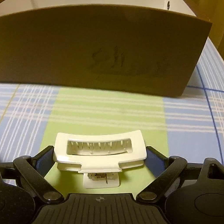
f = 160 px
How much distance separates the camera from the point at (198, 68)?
25.8 cm

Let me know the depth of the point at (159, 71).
18.4 cm

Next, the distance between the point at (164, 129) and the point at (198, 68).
15.0 cm

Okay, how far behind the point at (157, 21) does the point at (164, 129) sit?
6.0 cm

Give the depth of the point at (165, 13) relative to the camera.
12.4 cm

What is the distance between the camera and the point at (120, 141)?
14.0 cm

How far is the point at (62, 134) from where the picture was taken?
13.9 cm

